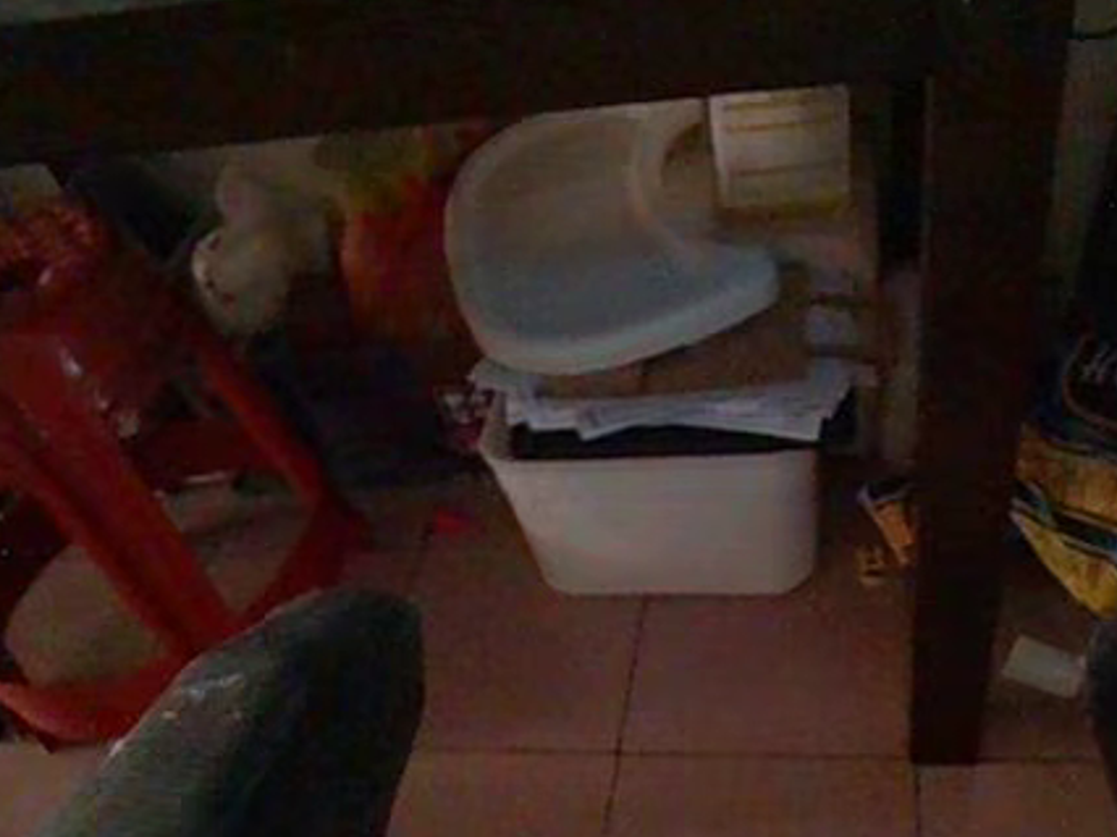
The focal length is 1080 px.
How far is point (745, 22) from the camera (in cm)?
48.0
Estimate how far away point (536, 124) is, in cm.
116.3
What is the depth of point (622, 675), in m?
1.04
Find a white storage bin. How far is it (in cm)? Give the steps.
Location: (617, 526)
Edges: (507, 495), (816, 539)
Size in the image = √((816 − 507)² + (539 − 495)²) = 312 px
Physical size ≈ 29.5 cm
Depth = focal length × physical size / size in the image = 1080 × 29.5 / 312 = 102.1 cm
